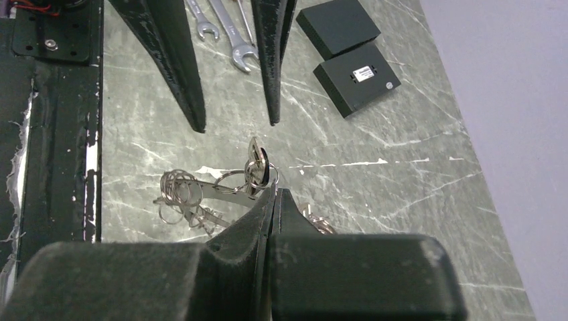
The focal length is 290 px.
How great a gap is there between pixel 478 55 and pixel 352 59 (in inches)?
12.87

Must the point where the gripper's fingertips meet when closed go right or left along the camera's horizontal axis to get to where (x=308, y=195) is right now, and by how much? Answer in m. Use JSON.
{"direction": "right", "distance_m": 0.034}

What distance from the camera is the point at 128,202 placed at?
1.063ft

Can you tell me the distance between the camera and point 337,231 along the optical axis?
426 mm

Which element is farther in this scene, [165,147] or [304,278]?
[165,147]

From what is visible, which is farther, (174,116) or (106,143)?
(174,116)

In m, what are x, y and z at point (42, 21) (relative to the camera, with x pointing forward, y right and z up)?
(0.338, -0.290, 0.161)

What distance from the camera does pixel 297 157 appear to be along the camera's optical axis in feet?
1.439

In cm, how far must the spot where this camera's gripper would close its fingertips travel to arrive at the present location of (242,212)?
23.8

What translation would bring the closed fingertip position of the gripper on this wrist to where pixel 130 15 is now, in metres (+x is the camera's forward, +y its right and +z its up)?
(-0.045, -0.052, 0.071)

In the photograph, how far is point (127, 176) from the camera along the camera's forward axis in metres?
0.332

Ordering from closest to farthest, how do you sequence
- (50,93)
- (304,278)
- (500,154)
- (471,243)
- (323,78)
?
(304,278) < (50,93) < (323,78) < (471,243) < (500,154)

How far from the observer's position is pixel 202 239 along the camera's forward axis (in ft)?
1.127

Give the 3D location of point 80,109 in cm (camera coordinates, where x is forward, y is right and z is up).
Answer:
(33.2, -24.1, 5.7)

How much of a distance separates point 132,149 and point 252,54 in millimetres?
230

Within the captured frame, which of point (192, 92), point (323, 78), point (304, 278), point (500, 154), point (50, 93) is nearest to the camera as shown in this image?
point (304, 278)

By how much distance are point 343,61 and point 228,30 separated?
204 millimetres

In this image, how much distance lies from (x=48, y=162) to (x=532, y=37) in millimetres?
794

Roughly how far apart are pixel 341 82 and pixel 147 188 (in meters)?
0.343

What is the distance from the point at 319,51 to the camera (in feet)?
1.732

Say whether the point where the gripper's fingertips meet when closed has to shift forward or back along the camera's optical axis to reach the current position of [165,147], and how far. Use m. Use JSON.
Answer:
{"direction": "forward", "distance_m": 0.211}

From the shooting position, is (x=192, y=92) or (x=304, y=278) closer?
(x=304, y=278)

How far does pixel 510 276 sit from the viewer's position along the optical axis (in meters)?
0.558

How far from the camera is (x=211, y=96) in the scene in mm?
410

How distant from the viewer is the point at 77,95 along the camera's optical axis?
335 mm

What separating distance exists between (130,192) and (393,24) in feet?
2.117

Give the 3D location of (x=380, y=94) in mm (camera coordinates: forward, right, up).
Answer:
(530, 167, 118)
